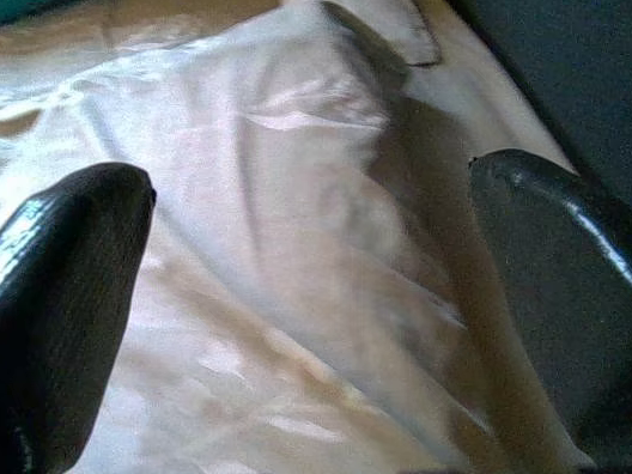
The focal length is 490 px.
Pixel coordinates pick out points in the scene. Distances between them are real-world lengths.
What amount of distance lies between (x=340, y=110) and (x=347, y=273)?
0.15m

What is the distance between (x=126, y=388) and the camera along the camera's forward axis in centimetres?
26.4

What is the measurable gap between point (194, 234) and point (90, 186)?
0.25 metres

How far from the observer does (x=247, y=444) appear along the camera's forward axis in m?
0.23

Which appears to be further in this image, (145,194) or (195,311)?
(195,311)

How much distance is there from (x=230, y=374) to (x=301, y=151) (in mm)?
168

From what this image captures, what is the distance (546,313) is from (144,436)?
229mm

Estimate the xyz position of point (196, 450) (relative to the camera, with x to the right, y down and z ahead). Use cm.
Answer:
(-5.9, 10.5, 23.7)

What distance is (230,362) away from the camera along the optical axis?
0.847 ft

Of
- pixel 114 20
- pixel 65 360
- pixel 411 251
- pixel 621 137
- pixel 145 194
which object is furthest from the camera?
pixel 114 20

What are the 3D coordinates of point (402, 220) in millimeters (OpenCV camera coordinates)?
(56, -11, 312)

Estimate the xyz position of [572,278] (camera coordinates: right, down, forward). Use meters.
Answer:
(0.037, 0.006, 0.069)

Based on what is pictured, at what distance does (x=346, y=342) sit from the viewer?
248 millimetres

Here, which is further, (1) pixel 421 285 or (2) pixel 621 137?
(2) pixel 621 137

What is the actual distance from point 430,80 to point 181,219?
373mm

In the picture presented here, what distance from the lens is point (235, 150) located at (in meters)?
0.37

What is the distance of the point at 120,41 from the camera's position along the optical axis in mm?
734

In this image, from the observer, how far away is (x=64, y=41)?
0.76m

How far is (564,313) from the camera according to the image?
72 millimetres

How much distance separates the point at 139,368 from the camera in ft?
0.89

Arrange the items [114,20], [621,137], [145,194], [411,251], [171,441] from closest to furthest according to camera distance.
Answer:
1. [145,194]
2. [171,441]
3. [411,251]
4. [621,137]
5. [114,20]

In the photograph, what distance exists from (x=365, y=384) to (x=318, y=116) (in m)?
0.21

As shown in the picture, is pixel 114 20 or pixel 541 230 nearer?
pixel 541 230
